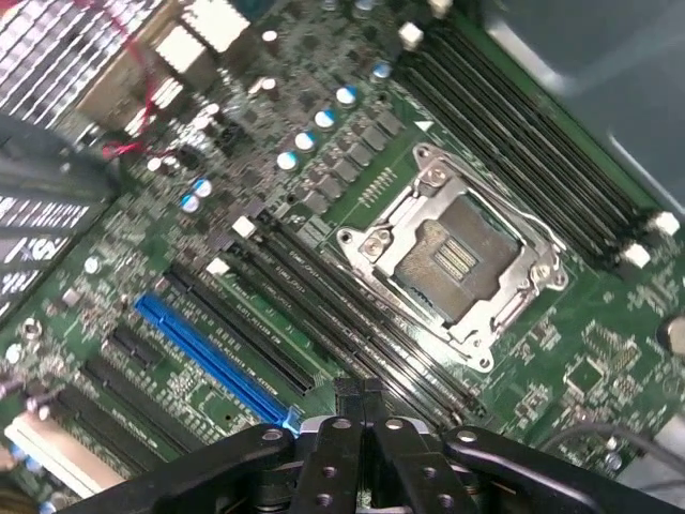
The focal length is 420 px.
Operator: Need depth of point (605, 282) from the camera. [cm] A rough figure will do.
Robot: That's 21 cm.
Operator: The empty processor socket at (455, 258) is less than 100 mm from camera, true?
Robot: Nope.
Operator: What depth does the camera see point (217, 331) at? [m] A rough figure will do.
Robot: Close to 0.21 m.
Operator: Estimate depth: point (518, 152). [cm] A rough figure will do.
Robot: 21 cm or so.
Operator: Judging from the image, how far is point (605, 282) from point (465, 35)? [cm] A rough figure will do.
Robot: My estimate is 14 cm.
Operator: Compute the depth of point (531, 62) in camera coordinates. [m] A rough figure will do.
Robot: 0.20 m.
